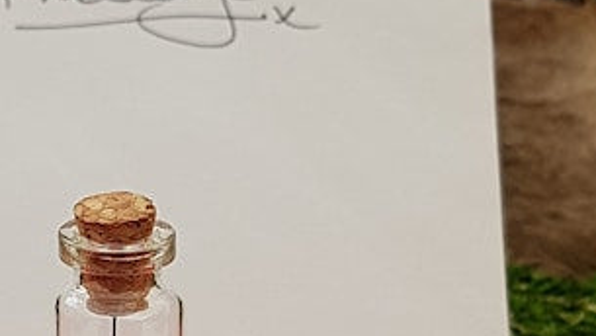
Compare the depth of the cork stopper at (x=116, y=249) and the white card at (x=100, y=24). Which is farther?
The white card is farther.
